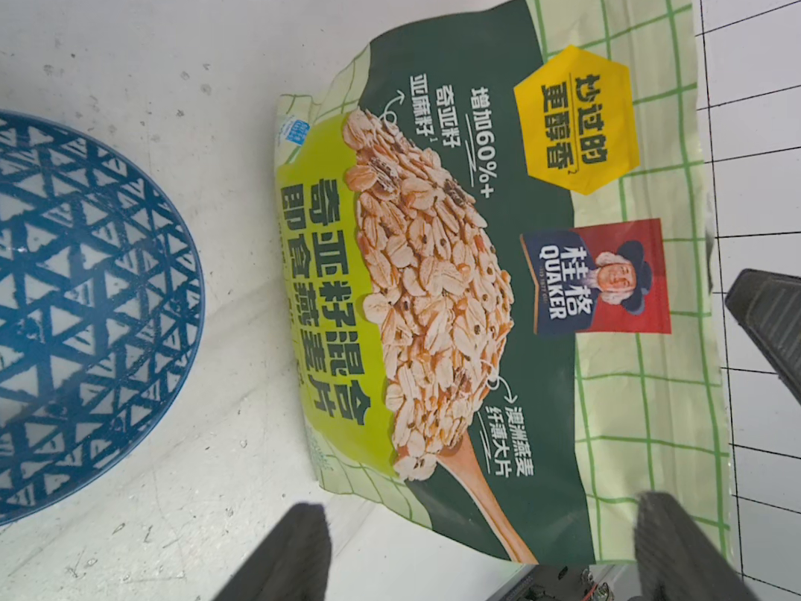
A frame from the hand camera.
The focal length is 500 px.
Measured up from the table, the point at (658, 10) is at 20.1 cm.
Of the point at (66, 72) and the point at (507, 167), the point at (66, 72) is lower.
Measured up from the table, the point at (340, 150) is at 7.9 cm.
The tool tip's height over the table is 19.2 cm.
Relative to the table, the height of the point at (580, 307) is 16.6 cm.
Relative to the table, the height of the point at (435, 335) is 11.2 cm.
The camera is 25.9 cm above the table.
